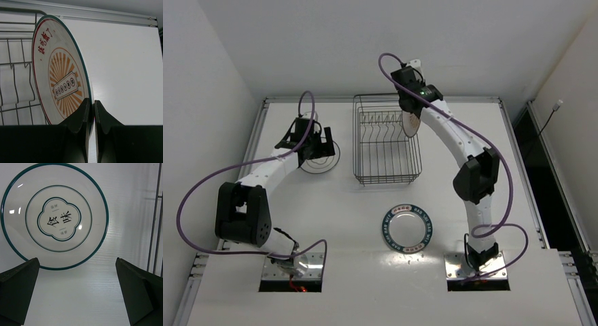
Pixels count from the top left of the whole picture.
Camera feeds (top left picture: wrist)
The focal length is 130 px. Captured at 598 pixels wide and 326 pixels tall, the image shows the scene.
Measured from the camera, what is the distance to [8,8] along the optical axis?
0.367 metres

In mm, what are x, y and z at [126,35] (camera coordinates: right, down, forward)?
(164, -167, 471)

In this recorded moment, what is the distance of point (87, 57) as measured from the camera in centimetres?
41.6

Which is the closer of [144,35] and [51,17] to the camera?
[51,17]

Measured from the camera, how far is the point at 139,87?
0.461 m

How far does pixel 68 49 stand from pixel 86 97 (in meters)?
0.066

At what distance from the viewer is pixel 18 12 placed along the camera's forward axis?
1.220 feet

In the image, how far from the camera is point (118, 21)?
1.554 feet

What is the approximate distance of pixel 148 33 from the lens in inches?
19.92

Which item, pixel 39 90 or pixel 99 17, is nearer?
pixel 39 90

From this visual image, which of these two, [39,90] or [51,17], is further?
[39,90]

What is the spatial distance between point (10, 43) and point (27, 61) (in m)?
0.063

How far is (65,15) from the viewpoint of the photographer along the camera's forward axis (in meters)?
0.414

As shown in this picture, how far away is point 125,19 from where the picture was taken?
484 mm

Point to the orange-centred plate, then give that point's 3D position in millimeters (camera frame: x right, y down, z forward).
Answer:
(62, 74), at (-27, -9, 196)

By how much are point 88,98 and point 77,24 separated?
343mm

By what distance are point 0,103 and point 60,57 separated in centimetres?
23.4

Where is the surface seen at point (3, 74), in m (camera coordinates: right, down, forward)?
(-0.191, -0.018, 0.344)
